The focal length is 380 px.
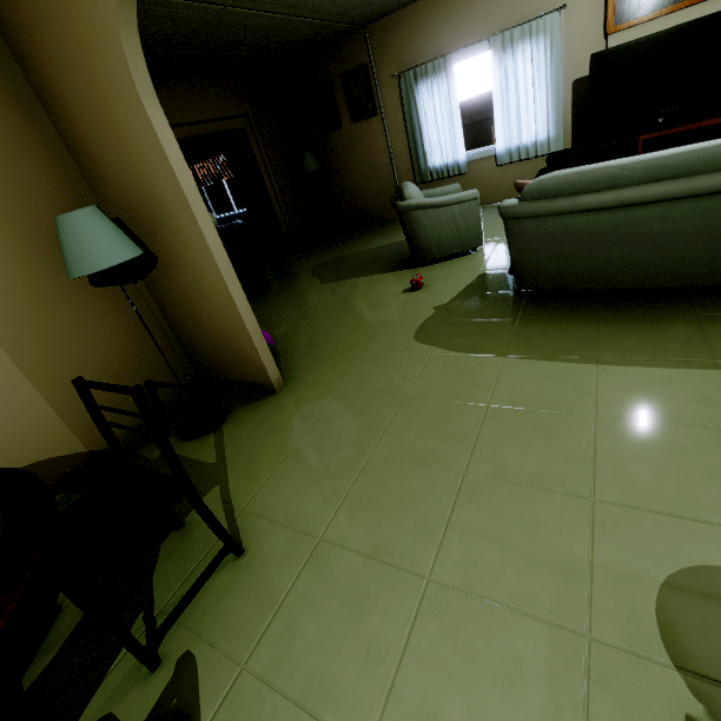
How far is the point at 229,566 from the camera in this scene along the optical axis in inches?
65.6

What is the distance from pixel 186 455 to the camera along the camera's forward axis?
2454mm

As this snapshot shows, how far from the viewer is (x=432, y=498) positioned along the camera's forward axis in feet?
5.51

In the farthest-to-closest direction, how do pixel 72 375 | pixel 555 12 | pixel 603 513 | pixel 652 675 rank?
pixel 555 12 → pixel 72 375 → pixel 603 513 → pixel 652 675

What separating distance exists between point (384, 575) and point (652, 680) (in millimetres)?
805

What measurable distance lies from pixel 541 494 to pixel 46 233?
3089 millimetres

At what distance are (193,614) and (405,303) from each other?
9.25ft

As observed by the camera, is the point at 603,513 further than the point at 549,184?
No

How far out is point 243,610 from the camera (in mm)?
1480

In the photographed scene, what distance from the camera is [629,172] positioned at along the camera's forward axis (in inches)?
88.7

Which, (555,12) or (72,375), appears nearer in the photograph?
(72,375)

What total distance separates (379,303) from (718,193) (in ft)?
8.09

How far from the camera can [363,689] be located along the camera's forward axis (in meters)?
1.17

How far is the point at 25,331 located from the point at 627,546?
3177mm

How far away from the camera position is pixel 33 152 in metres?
2.23

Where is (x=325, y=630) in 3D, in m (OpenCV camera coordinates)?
(-0.12, 0.95, 1.34)

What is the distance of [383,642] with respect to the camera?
1.26 m

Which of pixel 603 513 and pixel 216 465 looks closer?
pixel 603 513

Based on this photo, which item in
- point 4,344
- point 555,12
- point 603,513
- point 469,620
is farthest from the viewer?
point 555,12

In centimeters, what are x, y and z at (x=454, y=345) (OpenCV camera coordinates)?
(67, -11, 271)

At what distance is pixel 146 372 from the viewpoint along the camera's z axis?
2.87 m

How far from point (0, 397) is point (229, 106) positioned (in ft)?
17.8

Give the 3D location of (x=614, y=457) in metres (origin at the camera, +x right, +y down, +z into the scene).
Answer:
(1.07, 0.41, 1.61)
